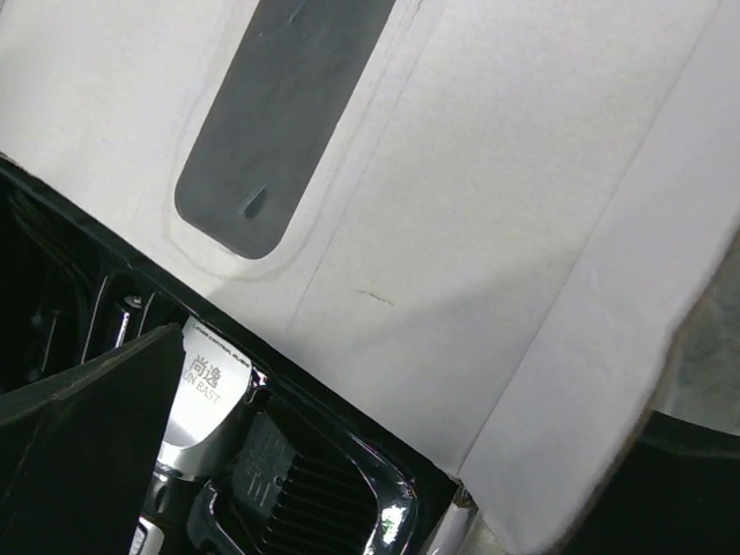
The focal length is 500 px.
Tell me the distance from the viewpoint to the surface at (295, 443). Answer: 14.4 centimeters
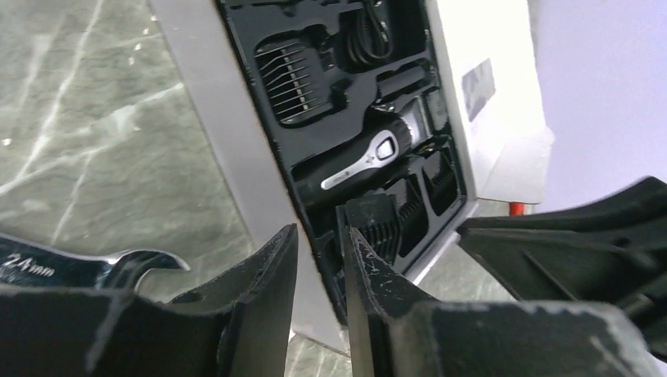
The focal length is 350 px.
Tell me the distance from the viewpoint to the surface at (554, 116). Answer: 70.8 centimeters
